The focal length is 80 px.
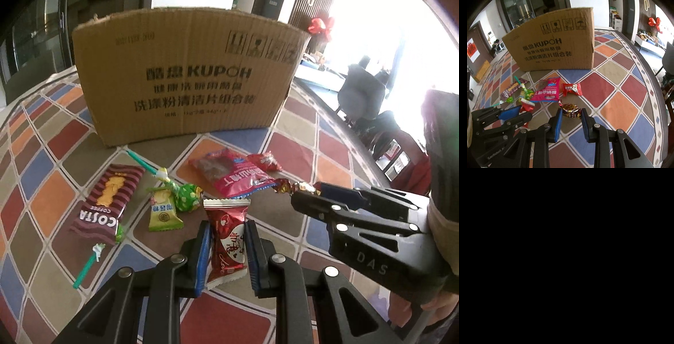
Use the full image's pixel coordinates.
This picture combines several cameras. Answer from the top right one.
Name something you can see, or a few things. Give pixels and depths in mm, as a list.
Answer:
- pink packet (548, 91): 141 mm
- small red candy (571, 89): 156 mm
- checked tablecloth (615, 103): 139 mm
- red packet (527, 106): 123 mm

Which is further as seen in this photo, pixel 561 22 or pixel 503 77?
pixel 503 77

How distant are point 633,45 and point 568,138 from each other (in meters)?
0.443

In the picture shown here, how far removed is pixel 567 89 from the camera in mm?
156

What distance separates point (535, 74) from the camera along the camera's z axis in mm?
220

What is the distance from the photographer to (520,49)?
0.502 feet

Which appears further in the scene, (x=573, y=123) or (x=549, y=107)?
(x=549, y=107)

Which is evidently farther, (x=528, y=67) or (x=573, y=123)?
(x=528, y=67)

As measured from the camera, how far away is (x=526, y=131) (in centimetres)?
6.5

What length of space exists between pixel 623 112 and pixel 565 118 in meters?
0.112

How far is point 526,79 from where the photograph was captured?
0.216 meters

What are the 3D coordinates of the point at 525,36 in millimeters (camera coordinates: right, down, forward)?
(-98, -112, 121)

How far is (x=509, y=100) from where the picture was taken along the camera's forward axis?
0.159 meters

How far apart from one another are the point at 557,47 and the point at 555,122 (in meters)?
0.139

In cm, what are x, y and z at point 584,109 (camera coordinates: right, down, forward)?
(1.8, 3.0, 11.3)

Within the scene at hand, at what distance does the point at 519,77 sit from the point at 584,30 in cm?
24.5

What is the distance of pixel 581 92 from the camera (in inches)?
6.35

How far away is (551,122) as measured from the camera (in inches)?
3.38
